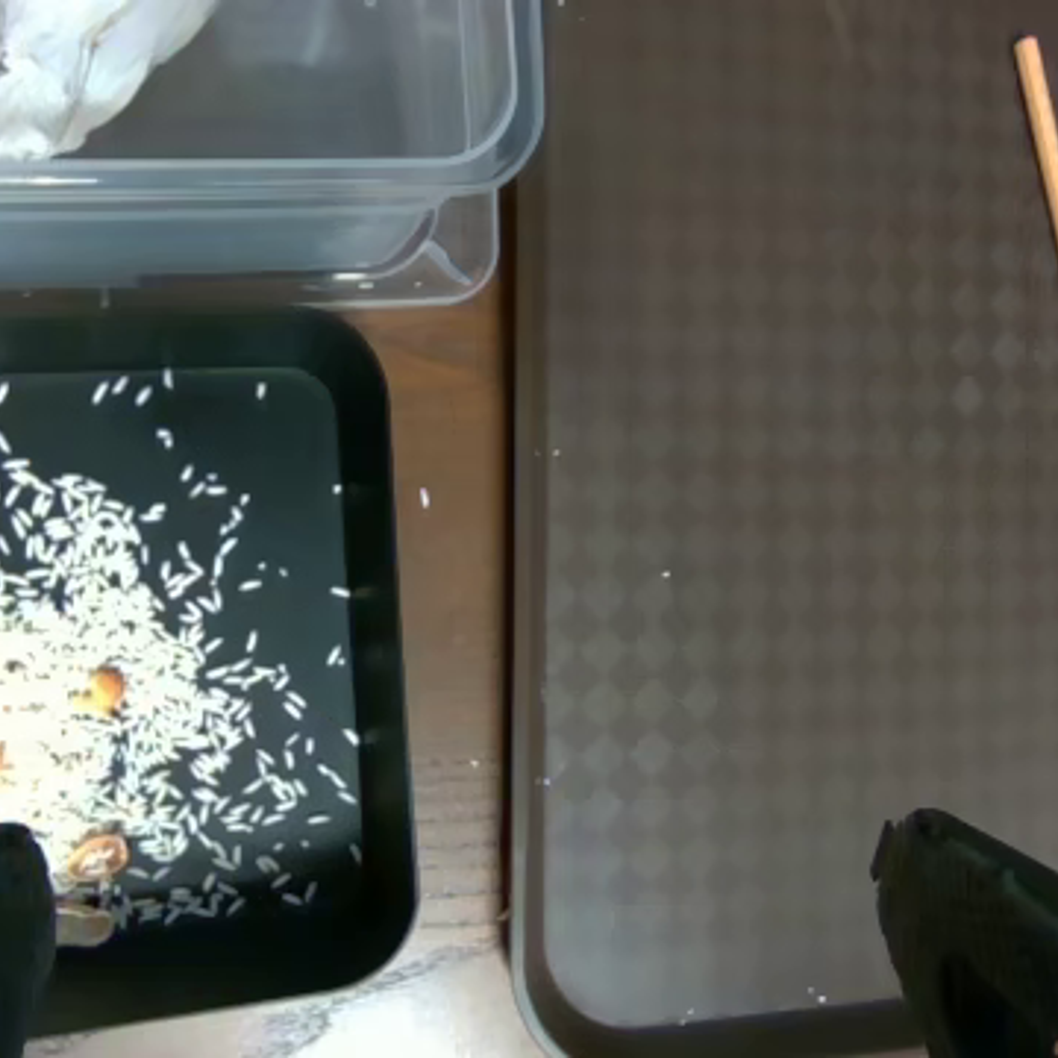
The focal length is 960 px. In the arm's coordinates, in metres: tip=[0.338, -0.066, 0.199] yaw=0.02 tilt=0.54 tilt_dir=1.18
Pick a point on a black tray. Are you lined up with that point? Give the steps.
Black tray: pixel (295, 445)
Going straight down, the gripper lands at: (296, 662)
Gap right in the picture ≈ -0.002 m
Gap up in the picture ≈ 0.067 m
Picture right, in the arm's axes = (cos(yaw), sin(yaw)) = (cos(0.02), sin(0.02)) = (1.000, 0.020)
Picture up, in the arm's axes = (-sin(yaw), cos(yaw)) = (-0.020, 1.000)
Move = gap right × picture right + gap up × picture up = -0.002 × (1.000, 0.020) + 0.067 × (-0.020, 1.000) = (-0.003, 0.067) m
Target = tip + move = (0.338, -0.066) + (-0.003, 0.067) = (0.335, 0.001) m
Length of the move = √((-0.003)² + 0.067²) = 0.067 m
Lined up (within 0.02 m)? 0.067 ≥ 0.02, so no
